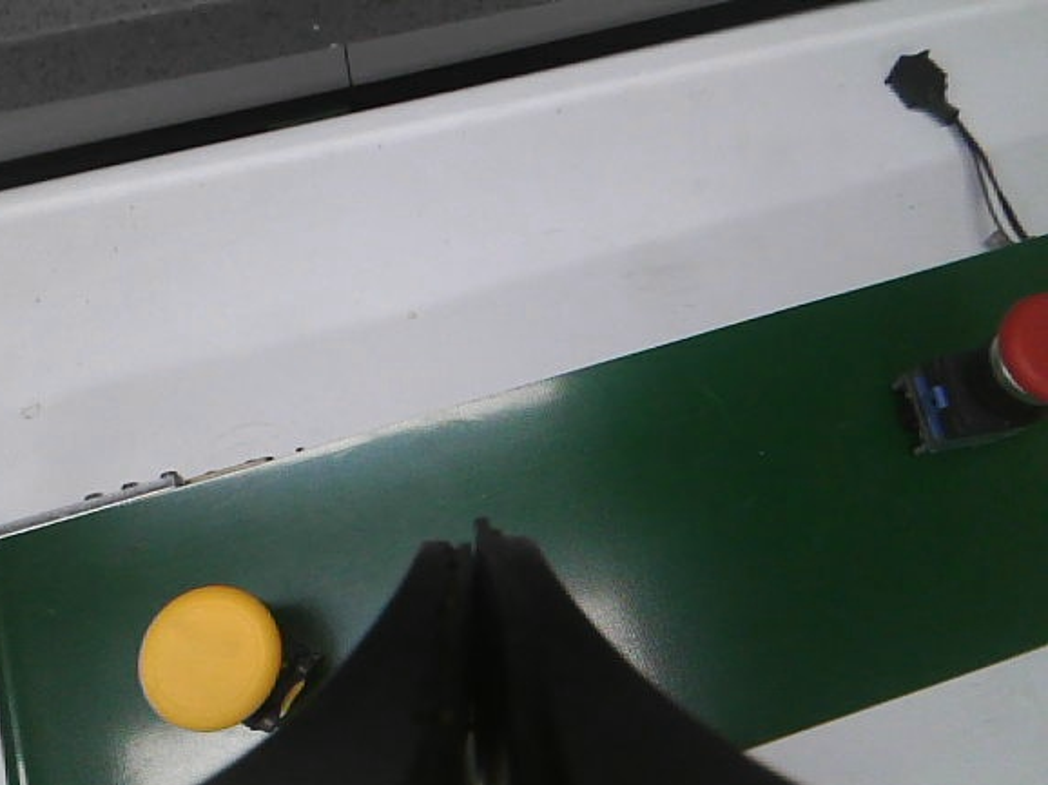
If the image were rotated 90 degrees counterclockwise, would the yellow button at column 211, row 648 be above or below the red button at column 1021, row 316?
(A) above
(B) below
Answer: B
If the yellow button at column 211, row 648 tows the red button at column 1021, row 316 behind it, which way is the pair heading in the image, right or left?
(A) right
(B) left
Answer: B
